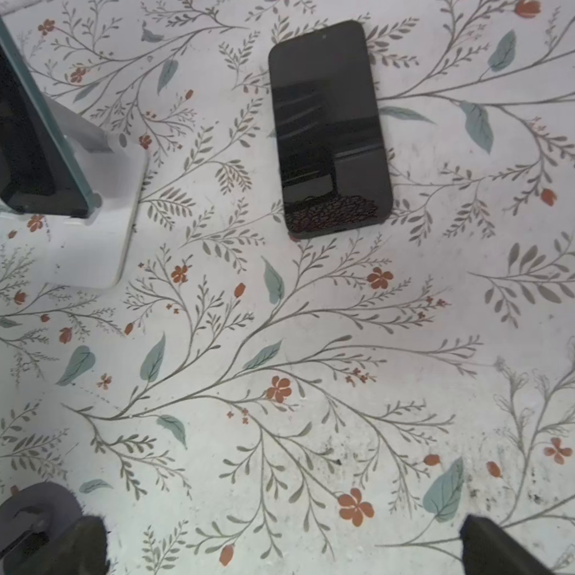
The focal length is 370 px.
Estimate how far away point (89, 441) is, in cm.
25.4
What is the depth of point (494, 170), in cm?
23.3
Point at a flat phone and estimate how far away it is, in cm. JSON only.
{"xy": [327, 127], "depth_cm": 25.8}
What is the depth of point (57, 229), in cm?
29.4
